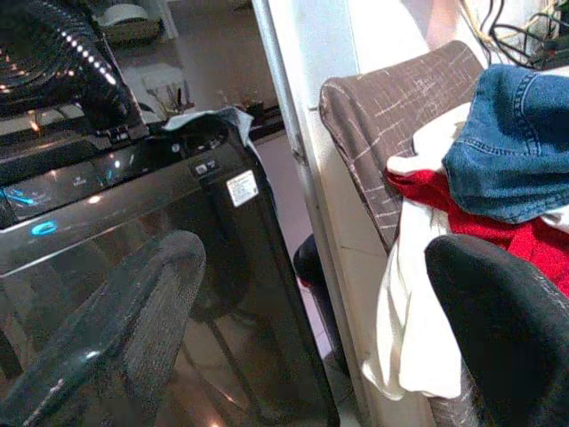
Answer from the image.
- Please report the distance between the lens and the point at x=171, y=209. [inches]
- 22.5 in
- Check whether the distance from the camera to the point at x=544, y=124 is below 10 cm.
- nope
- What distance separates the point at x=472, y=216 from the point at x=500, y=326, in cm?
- 32.2 cm
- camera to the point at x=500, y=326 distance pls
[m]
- 0.073 m
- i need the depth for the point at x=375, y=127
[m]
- 0.424 m
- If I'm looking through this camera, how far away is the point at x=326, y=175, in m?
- 0.654 m
